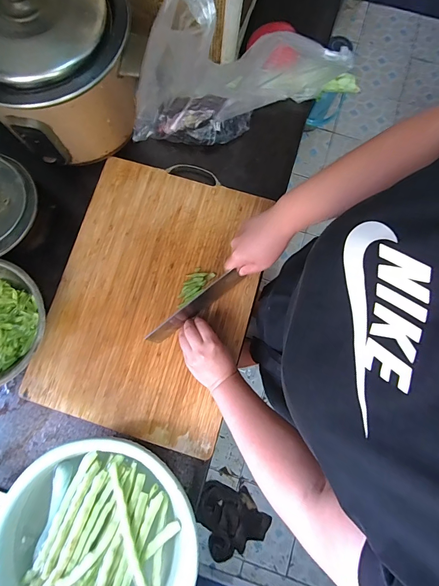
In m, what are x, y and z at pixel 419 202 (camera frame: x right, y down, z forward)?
(0.142, -0.065, 0.236)

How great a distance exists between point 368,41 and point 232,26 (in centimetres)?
145.6

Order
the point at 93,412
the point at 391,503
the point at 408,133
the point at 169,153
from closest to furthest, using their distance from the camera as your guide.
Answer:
the point at 391,503 → the point at 408,133 → the point at 93,412 → the point at 169,153

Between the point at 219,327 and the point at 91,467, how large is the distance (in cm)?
28.0

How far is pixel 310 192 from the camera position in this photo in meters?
0.40

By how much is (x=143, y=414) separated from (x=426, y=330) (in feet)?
1.46

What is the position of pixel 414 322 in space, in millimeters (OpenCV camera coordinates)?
(131, 18, 232)

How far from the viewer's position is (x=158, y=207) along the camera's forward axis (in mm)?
568

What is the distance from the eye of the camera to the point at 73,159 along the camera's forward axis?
0.53m

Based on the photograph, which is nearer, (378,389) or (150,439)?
(378,389)

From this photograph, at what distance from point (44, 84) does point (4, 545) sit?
2.034 ft

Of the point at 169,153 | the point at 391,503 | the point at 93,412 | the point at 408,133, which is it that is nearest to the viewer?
the point at 391,503

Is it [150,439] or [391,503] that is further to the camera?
[150,439]

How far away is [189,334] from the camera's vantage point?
50.0 centimetres

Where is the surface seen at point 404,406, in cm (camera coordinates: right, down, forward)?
(11.6, 7.1, 22.4)

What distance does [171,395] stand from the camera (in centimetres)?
54.5

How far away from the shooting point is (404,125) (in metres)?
0.35

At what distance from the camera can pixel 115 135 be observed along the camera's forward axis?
525mm

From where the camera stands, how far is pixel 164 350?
554 mm

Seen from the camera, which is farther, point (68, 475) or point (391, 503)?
point (68, 475)

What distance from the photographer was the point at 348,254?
269 millimetres

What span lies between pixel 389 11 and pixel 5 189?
1.96 meters

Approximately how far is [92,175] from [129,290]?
27.9cm
